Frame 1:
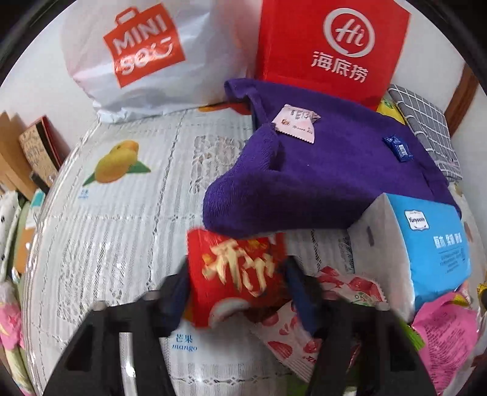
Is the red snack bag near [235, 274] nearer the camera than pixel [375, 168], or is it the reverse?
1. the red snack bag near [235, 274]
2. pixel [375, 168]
1

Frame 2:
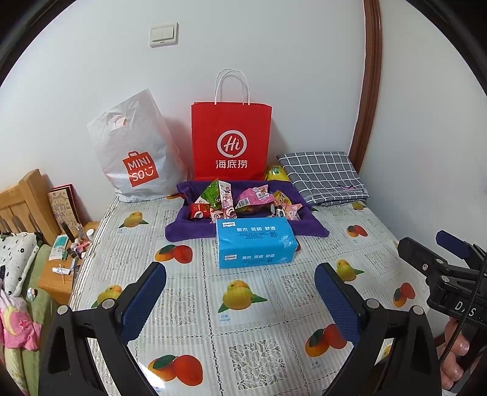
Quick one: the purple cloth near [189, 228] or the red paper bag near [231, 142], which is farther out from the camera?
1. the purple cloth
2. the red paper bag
2

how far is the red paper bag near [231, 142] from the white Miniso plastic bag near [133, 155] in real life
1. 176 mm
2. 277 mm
2

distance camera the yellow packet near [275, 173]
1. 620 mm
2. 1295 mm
1

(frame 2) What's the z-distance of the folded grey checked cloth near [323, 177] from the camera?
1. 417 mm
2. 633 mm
2

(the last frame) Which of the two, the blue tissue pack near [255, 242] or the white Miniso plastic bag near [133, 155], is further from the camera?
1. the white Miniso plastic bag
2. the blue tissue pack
1

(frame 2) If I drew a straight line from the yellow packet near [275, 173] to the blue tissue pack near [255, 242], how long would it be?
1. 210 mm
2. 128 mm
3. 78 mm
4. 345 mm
4

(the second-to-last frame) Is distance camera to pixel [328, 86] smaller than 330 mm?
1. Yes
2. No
1

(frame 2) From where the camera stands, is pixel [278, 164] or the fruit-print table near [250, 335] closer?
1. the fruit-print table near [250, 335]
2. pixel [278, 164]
1

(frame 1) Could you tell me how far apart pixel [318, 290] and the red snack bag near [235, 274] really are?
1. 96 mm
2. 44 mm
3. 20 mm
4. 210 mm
2

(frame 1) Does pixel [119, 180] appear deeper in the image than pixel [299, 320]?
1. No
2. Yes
2

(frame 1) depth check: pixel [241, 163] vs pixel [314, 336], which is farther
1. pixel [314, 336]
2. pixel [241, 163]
2

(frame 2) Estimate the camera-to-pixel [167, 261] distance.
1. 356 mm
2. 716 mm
1

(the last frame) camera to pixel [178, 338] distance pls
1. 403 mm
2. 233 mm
2

